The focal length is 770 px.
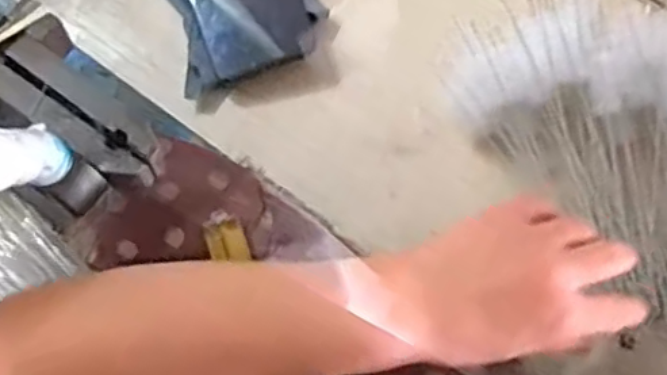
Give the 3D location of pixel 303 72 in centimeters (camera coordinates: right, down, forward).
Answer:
(-2.2, -8.6, 57.6)

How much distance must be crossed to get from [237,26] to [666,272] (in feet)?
1.13

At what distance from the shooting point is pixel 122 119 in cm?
37.9

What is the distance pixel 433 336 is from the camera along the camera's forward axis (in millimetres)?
369

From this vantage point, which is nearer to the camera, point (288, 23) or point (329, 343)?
point (329, 343)

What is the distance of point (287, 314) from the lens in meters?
0.36

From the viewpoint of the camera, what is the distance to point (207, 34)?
22.22 inches

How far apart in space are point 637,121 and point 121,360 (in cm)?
38.2

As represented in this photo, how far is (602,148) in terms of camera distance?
528 mm

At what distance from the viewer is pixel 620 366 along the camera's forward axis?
1.681 feet

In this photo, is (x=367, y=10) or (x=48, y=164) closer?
(x=48, y=164)

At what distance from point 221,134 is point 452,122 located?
6.62 inches

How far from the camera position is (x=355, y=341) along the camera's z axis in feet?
1.21

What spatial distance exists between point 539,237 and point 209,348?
0.18 m

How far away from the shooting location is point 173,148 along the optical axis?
1.542 feet

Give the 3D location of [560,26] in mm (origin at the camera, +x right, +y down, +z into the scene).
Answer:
(153, -108, 514)

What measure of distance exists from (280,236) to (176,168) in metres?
0.08

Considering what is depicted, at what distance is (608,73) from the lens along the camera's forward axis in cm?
50.9

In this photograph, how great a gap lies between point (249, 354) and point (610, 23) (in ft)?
1.13

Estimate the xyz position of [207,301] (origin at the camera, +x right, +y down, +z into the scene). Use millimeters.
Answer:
(-55, 49, 338)
